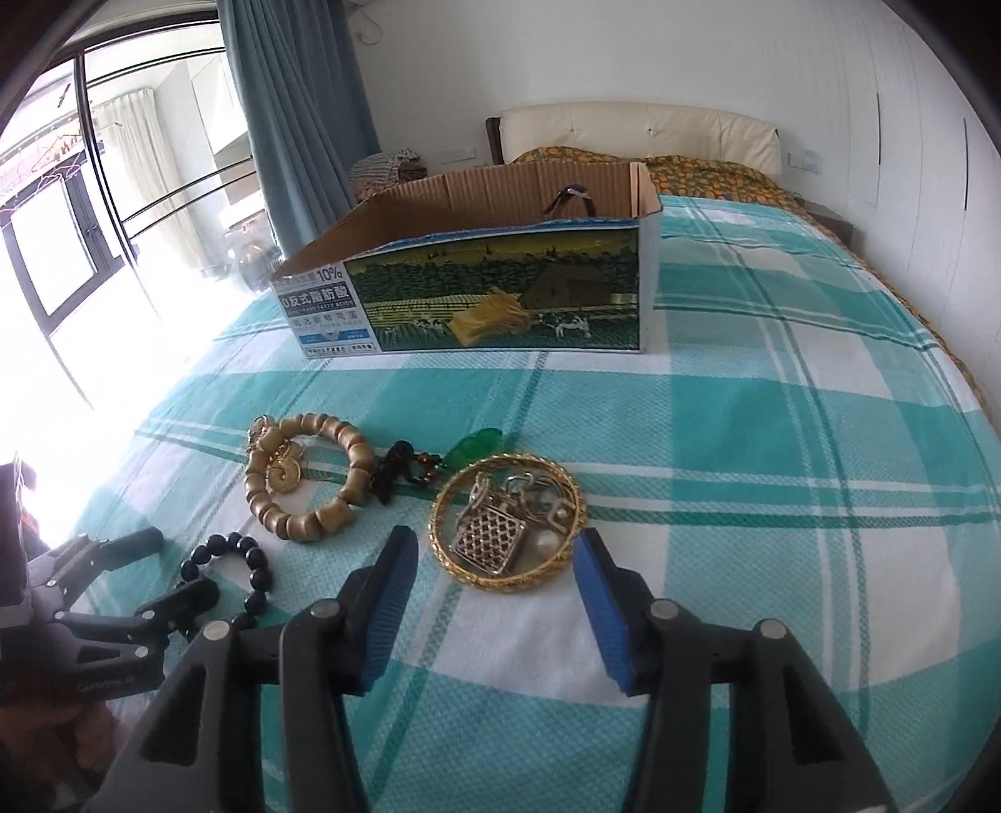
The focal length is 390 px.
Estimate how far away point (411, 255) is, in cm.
20.9
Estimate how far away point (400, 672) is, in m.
0.121
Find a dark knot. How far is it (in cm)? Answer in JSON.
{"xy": [395, 476], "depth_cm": 18.5}
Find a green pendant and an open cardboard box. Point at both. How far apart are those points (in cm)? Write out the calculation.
Green pendant: pixel (476, 444), depth ~ 19.0 cm
Open cardboard box: pixel (470, 301), depth ~ 22.7 cm
Gap across the image ~ 8.7 cm
Depth gap = 22.7 - 19.0 = 3.7 cm
Total distance = sqrt(gap across the image**2 + depth gap**2) = sqrt(8.7**2 + 3.7**2) = 9.5 cm
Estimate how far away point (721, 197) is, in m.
1.368
